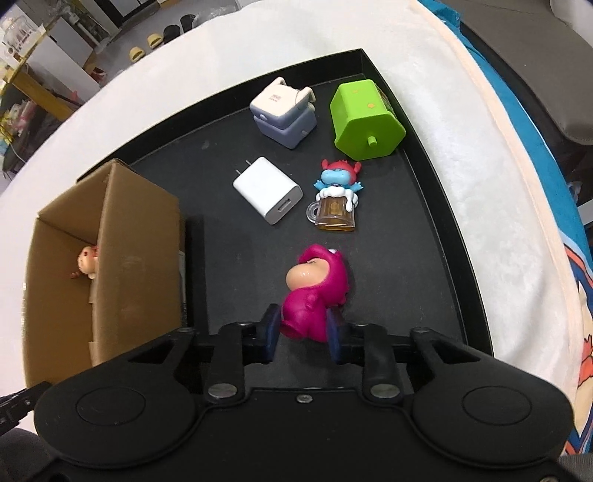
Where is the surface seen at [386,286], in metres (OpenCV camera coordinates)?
(0.061, 0.029, 0.194)

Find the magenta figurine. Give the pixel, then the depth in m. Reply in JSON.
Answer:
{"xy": [315, 297], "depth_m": 0.142}

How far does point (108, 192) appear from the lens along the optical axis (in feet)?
0.516

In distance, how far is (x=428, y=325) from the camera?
0.179m

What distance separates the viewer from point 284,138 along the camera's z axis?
230 millimetres

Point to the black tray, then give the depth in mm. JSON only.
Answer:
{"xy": [230, 245], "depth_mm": 234}

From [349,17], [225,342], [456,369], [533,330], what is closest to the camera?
[456,369]

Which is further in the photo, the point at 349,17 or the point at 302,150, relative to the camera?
the point at 349,17

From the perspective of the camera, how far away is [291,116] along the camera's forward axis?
212 millimetres

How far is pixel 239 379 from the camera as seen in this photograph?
0.062 m

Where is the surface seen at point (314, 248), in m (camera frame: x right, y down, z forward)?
(0.007, 0.001, 0.182)

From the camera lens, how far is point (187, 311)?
0.743ft

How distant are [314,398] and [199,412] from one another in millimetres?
26

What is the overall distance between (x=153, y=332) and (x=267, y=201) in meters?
0.131

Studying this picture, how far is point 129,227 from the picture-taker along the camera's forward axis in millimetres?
170

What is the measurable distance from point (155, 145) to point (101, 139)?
0.177 metres

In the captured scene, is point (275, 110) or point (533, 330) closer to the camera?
point (533, 330)

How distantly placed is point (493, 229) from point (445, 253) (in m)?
0.047

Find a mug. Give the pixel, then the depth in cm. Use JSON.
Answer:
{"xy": [335, 197], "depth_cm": 20.2}

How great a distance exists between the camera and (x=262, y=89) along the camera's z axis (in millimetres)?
260
